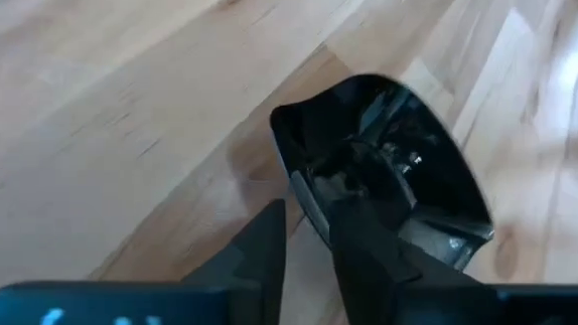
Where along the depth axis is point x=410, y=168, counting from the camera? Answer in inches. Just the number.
5.0

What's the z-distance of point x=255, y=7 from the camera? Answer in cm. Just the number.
15.4

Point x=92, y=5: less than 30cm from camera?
yes

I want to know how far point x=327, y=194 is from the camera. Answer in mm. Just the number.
111

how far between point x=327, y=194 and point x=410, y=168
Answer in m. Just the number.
0.038

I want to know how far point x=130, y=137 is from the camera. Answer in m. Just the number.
0.113

